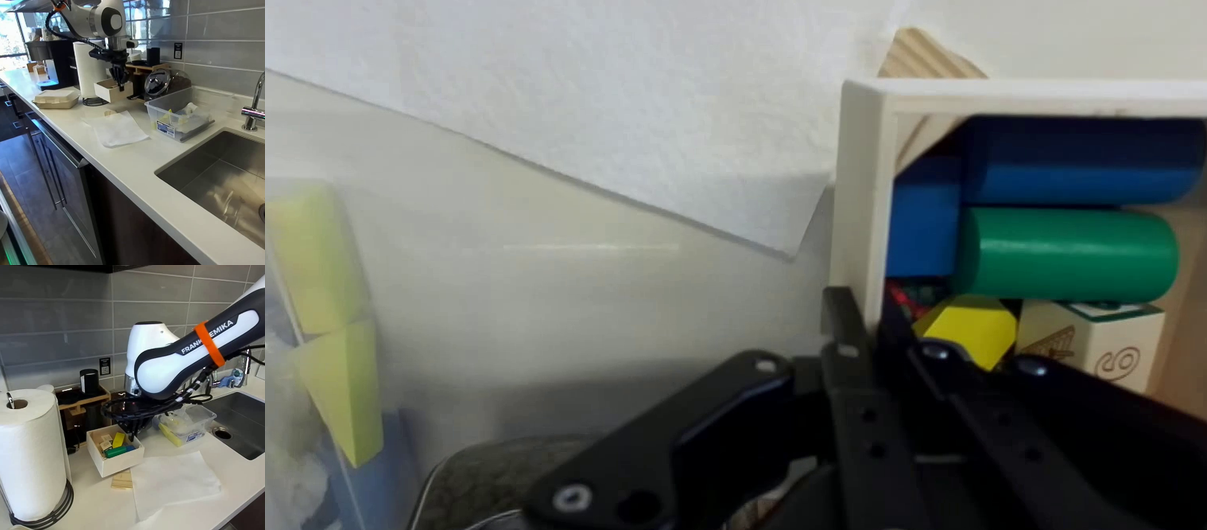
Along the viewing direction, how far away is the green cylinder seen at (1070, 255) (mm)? It's about 165 millimeters away.
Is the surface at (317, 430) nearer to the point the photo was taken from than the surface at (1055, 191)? no
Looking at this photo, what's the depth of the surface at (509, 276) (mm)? Depth: 285 millimeters.
